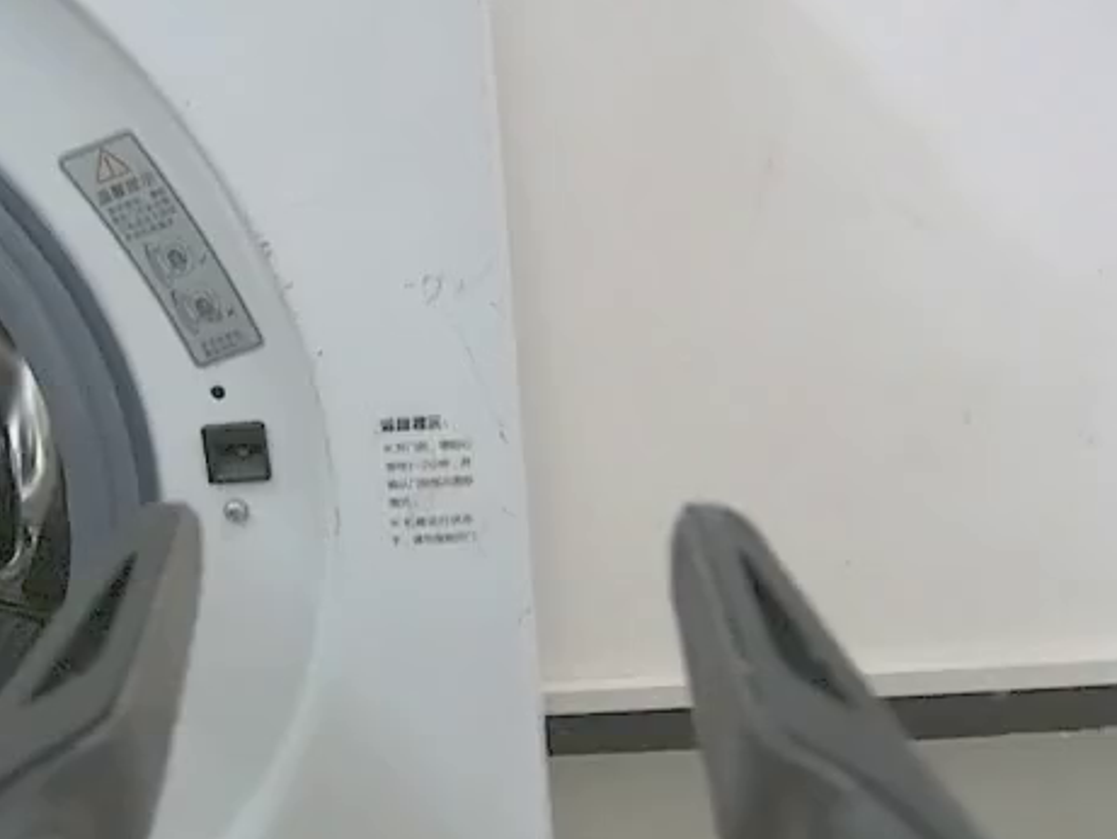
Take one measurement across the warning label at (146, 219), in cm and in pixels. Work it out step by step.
True size ≈ 8.3 cm
Edge pixels: (95, 144), (240, 356)
Apparent size = sqrt((240 - 95)^2 + (356 - 144)^2) = 257 px
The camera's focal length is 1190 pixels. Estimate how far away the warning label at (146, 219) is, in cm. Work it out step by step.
Depth = focal length * true size / apparent size = 1190 * 8.3 / 257 = 38.4 cm
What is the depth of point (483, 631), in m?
0.418
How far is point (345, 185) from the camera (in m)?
0.366
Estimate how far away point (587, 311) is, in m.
0.889
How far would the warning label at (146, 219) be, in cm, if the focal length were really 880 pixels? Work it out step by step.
Depth = focal length * true size / apparent size = 880 * 8.3 / 257 = 28.4 cm
